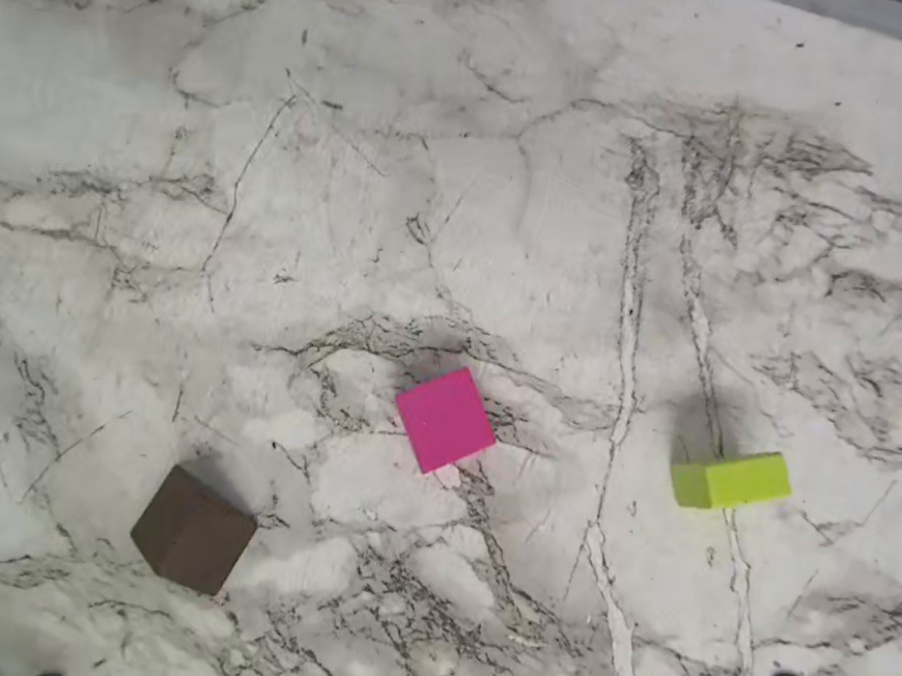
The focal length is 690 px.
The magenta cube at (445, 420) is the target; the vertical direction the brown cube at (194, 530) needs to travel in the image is up.
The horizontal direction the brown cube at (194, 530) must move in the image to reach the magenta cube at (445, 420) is right.
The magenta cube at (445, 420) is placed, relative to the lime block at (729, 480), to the left in this shot.
